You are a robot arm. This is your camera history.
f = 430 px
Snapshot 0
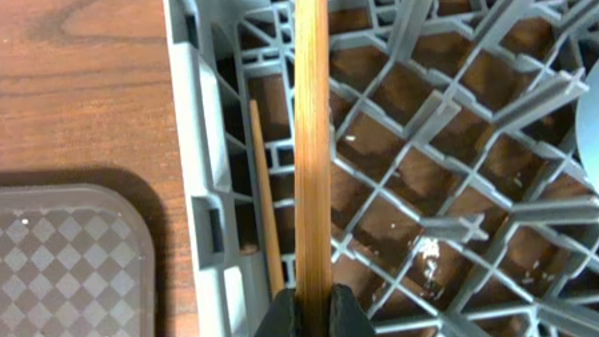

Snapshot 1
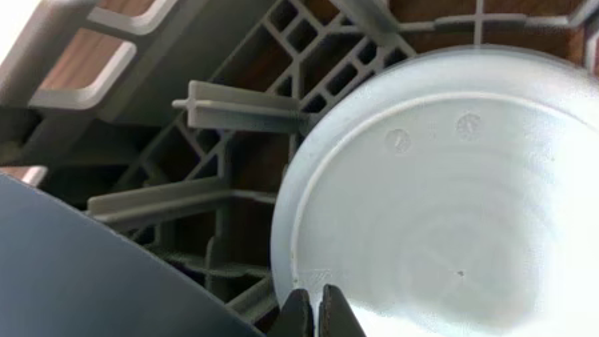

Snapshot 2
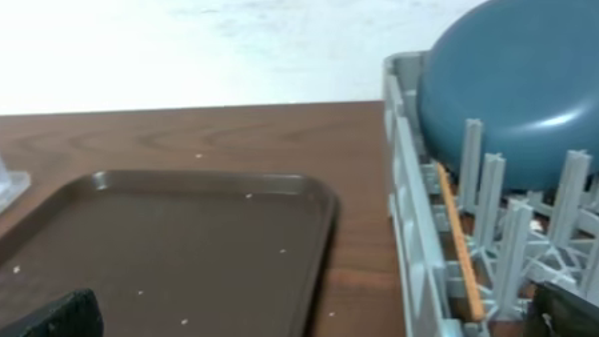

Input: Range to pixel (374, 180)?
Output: around 17 inches
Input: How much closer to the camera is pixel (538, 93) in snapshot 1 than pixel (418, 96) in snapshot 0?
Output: 7 inches
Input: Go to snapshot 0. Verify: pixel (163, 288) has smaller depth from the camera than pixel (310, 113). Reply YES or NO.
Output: NO
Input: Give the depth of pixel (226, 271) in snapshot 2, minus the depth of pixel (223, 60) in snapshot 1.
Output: 6 inches
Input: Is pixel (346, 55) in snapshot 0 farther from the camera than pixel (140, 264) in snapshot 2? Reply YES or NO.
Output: NO
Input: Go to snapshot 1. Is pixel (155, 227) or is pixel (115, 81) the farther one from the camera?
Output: pixel (155, 227)
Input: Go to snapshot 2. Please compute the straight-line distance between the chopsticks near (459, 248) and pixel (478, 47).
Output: around 7 inches
